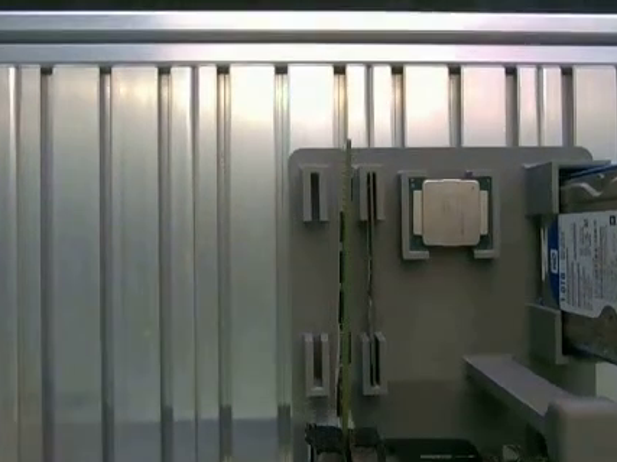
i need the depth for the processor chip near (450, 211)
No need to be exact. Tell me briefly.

It's roughly 15 in from the lens.

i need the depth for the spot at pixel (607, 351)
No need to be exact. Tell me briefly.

It's roughly 12 in from the lens.

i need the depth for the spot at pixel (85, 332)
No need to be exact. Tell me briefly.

It's roughly 15 in from the lens.

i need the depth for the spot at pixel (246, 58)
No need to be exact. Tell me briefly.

It's roughly 15 in from the lens.

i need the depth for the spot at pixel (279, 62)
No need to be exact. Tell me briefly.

It's roughly 15 in from the lens.

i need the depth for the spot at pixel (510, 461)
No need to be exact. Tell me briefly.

It's roughly 13 in from the lens.

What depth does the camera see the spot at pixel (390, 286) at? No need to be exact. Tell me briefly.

Close to 15 in.

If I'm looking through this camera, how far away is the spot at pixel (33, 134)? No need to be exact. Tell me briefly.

Roughly 15 in.

